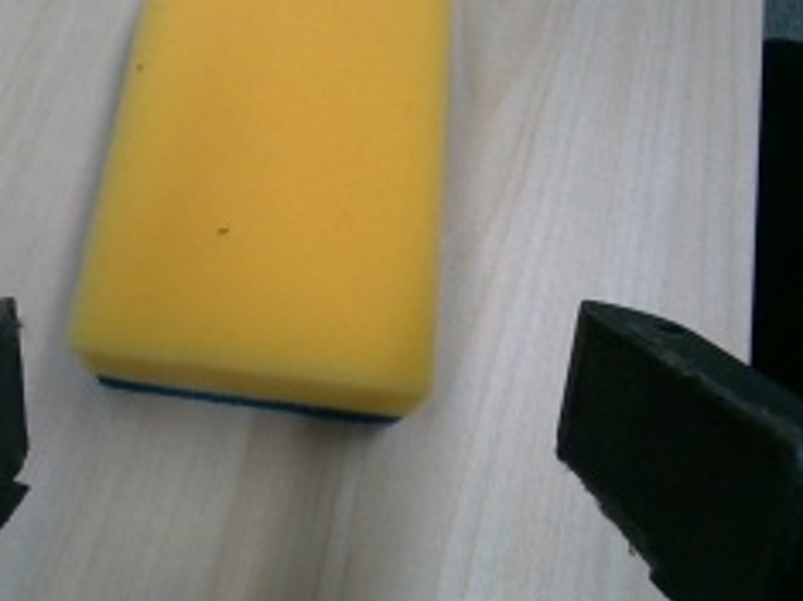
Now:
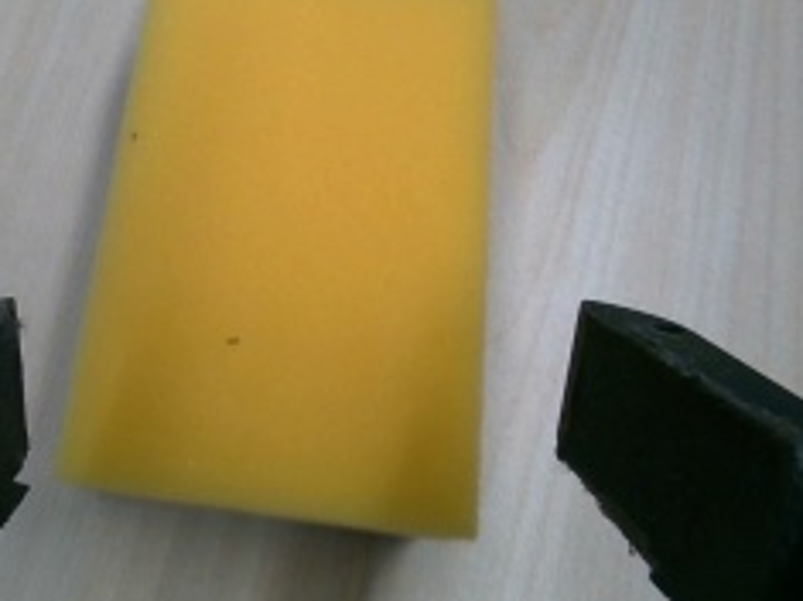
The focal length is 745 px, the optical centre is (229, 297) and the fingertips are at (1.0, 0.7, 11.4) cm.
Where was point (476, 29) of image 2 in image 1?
out of view
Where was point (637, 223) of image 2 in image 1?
[586, 162]
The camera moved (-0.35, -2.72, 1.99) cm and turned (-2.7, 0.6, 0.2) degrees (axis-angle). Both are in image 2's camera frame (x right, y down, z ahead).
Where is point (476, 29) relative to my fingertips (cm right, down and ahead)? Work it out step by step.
Same point in image 1: out of view, so can't triangulate
Depth ≈ 14.6 cm
Right of the camera = (x - centre x) * depth / focal length = (476 - 229) * 14.6 / 745 = 4.8 cm
Down from the camera = (y - centre y) * depth / focal length = (29 - 297) * 14.6 / 745 = -5.3 cm
Offset = (right, down, depth) - fingertips = (4.8, -5.3, 14.6) - (1.0, 0.7, 11.4) = (3.8, -6.0, 3.2) cm
Between the fingers? no
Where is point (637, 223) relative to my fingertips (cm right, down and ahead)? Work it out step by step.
Same point in image 1: (586, 162)
Lens distortion: small
Without the rotation = (586, 162) rotated by (2.7, -0.6, -0.2) degrees = (579, 125)
Parallax in y = 125 - 223 = -98 px
Pixels from centre = 125 - 297 = -172 px
Depth = (focal length * move down - pixels from centre * move ahead) / parallax = (745 * (-2.72) - (-172) * 1.99) / (-98) = (-2026.4 - (-342.28)) / (-98) = -1684.12 / (-98) = 17.2 cm
Right of the camera = (x - centre x) * depth / focal length = (637 - 229) * 17.2 / 745 = 9.4 cm
Down from the camera = (y - centre y) * depth / focal length = (223 - 297) * 17.2 / 745 = -1.7 cm
Offset = (right, down, depth) - fingertips = (9.4, -1.7, 17.2) - (1.0, 0.7, 11.4) = (8.4, -2.4, 5.8) cm
Between the fingers? no
